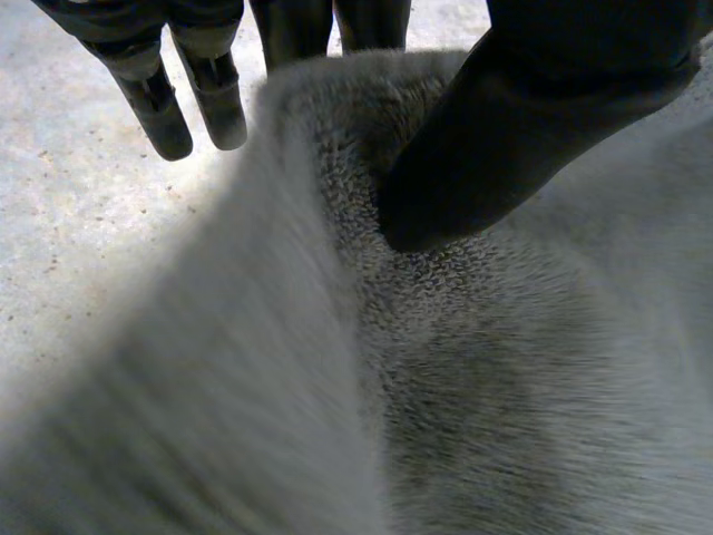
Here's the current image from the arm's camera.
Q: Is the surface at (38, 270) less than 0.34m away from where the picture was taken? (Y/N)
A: N.
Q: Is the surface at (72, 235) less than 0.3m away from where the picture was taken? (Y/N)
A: N.
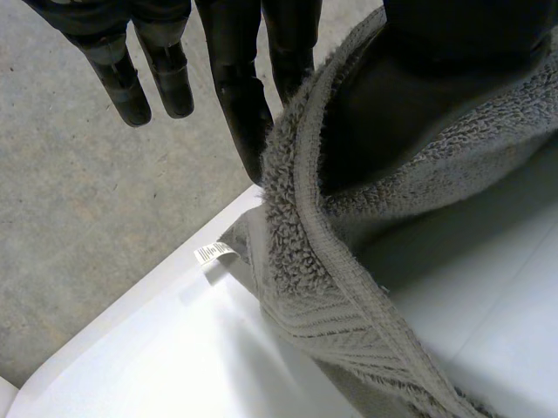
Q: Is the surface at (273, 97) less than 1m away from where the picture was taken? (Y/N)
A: Y.
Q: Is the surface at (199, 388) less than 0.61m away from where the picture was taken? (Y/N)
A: Y.
